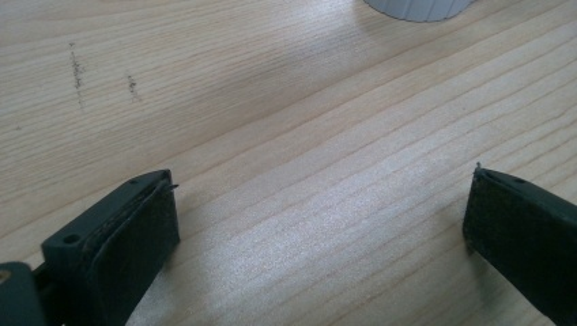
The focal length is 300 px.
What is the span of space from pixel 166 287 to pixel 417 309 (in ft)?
0.24

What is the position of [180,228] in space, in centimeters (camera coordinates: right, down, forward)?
(-3.5, 2.2, 9.6)

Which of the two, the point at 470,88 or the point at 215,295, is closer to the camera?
the point at 215,295

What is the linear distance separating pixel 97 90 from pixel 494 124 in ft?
0.53

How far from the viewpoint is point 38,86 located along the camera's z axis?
0.405ft

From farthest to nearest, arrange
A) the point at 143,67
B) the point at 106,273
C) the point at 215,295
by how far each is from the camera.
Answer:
the point at 143,67 > the point at 215,295 > the point at 106,273

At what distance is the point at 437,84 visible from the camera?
122 millimetres

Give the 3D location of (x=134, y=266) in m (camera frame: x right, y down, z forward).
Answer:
(-0.034, 0.023, 0.065)

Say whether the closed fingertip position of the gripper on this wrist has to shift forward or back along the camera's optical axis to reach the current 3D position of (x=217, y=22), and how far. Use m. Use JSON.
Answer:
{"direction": "forward", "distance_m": 0.028}

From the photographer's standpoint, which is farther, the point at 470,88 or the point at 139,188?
the point at 470,88

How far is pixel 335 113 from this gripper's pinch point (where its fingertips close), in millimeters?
28

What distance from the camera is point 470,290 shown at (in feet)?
0.29

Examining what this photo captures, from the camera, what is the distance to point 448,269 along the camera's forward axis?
0.295 ft

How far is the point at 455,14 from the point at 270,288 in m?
0.15

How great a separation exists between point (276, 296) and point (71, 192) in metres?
0.08

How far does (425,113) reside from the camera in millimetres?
116

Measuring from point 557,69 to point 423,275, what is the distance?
111 millimetres

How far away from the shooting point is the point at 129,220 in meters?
0.06

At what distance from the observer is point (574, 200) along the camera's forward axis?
3.92 inches

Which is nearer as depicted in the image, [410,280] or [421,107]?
[410,280]

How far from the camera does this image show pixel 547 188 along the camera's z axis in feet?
0.33

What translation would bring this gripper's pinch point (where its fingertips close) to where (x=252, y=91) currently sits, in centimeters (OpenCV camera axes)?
(-2.5, -3.6, 0.9)

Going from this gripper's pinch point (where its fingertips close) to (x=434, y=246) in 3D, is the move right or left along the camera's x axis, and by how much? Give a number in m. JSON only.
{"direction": "right", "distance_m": 0.036}

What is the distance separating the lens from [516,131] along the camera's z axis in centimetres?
11.2

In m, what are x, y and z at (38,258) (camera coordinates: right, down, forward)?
(-0.078, 0.030, 0.092)

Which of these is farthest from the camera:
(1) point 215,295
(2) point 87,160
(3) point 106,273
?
(2) point 87,160

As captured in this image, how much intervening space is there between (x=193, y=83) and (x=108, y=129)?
1.49 inches
